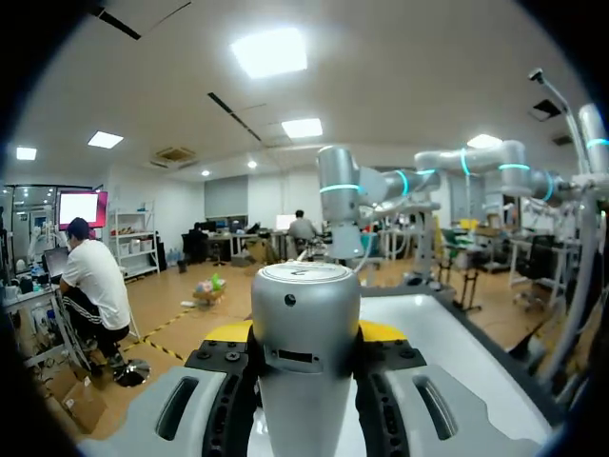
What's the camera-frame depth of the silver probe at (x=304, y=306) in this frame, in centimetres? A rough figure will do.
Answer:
7
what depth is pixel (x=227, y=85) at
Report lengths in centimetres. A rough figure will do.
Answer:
167
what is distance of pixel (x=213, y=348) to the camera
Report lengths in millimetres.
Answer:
68
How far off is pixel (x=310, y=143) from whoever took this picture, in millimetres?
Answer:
3759
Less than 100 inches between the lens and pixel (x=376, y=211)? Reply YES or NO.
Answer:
YES
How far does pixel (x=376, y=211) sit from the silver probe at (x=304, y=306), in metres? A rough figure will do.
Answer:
1.66
